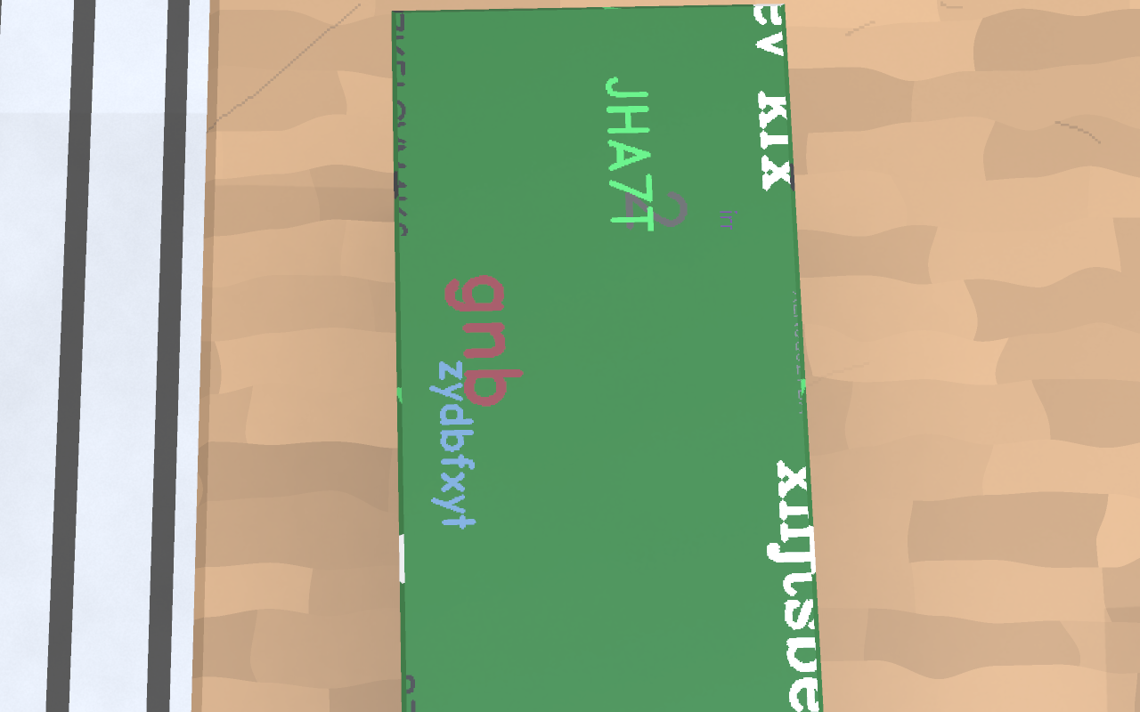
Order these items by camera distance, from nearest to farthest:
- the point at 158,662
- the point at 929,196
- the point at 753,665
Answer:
the point at 753,665 < the point at 929,196 < the point at 158,662

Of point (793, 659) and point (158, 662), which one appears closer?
point (793, 659)

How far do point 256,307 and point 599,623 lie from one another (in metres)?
0.131

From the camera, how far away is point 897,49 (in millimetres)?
768

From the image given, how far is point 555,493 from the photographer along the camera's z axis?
64.9cm

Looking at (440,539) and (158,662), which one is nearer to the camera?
(440,539)

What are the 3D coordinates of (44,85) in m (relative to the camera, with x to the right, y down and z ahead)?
(-0.194, -0.100, 1.520)

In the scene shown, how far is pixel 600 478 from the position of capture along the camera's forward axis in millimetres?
650

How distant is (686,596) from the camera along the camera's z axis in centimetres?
64.3

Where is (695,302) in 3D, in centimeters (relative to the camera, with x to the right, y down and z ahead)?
(2.0, -0.9, 66.2)

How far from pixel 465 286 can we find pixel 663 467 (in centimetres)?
4.4

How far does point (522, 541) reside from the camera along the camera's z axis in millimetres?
646

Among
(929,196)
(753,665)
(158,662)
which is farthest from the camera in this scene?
(158,662)

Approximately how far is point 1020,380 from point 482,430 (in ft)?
0.431

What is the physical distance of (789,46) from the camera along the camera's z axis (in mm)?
767

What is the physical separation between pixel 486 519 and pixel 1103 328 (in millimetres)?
152

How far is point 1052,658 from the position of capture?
72.4 centimetres

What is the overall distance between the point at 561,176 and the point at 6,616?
0.807m

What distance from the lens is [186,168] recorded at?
150.9 cm

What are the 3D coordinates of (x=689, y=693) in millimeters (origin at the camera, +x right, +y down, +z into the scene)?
(19, 52, 637)

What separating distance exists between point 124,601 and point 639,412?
0.813m

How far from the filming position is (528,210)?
0.667m
